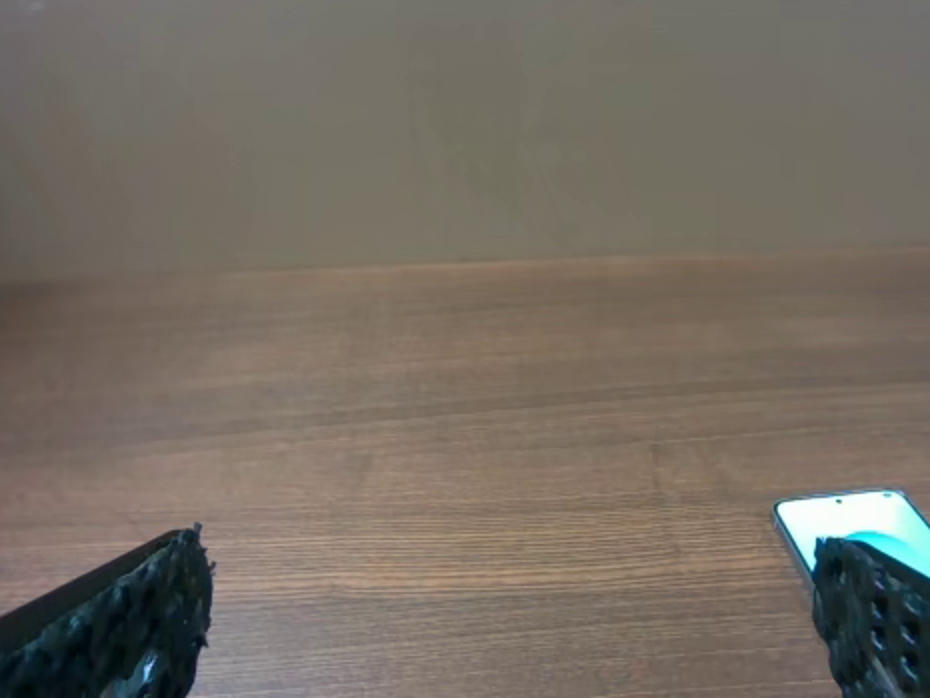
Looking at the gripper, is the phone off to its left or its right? right
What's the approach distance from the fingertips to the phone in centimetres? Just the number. 17.6
